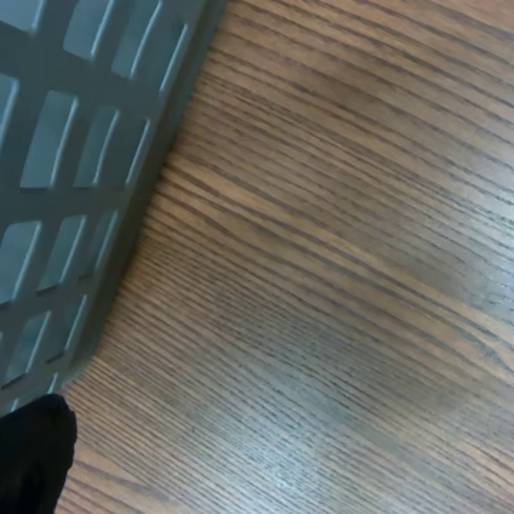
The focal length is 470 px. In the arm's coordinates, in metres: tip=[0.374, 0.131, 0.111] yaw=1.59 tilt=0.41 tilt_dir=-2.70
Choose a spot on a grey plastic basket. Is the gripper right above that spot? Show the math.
Grey plastic basket: pixel (24, 92)
Where the gripper would land: (364, 312)
Gap right in the picture ≈ -0.072 m
Gap up in the picture ≈ 0.071 m
Picture right, in the arm's axes = (cos(yaw), sin(yaw)) = (cos(1.59), sin(1.59)) = (-0.019, 1.000)
Picture up, in the arm's axes = (-sin(yaw), cos(yaw)) = (-1.000, -0.019)
Move = gap right · picture right + gap up · picture up = -0.072 · (-0.019, 1.000) + 0.071 · (-1.000, -0.019) = (-0.070, -0.073) m
New position = tip + move = (0.374, 0.131) + (-0.070, -0.073) = (0.304, 0.058) m
Distance to move = √((-0.070)² + (-0.073)²) = 0.101 m
Lined up (within 0.02 m)? 0.101 ≥ 0.02, so no
